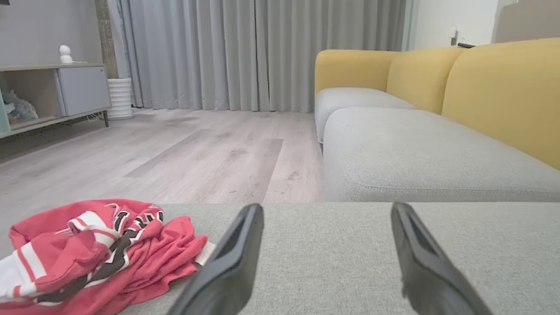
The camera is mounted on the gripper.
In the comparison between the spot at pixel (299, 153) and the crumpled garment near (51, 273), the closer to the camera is the crumpled garment near (51, 273).
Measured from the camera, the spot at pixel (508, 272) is 0.28 m away.
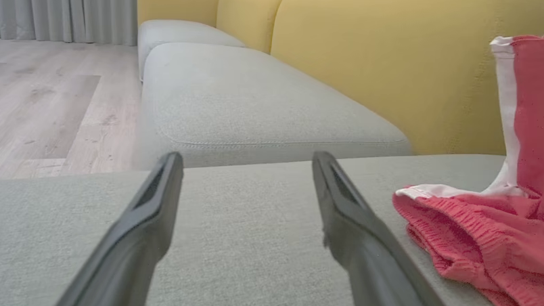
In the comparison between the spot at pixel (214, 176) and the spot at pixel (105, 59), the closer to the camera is the spot at pixel (214, 176).
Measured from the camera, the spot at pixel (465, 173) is 0.49 m away.
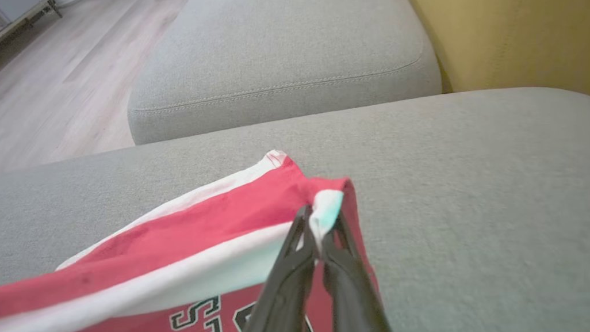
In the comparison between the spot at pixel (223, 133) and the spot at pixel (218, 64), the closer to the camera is the spot at pixel (223, 133).
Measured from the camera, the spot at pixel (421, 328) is 0.16 m away.
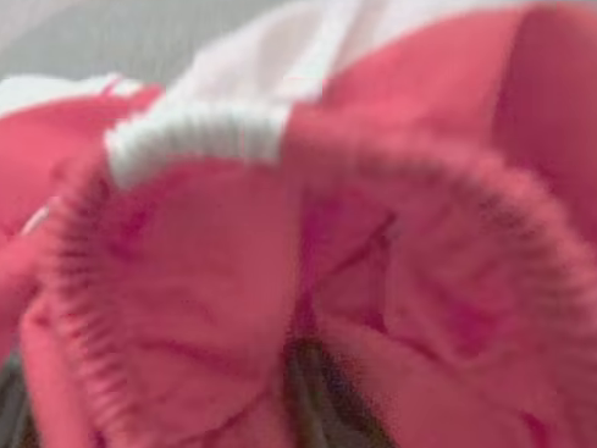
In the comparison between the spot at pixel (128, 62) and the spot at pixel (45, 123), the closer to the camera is the spot at pixel (45, 123).
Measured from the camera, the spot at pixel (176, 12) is 0.27 m away.
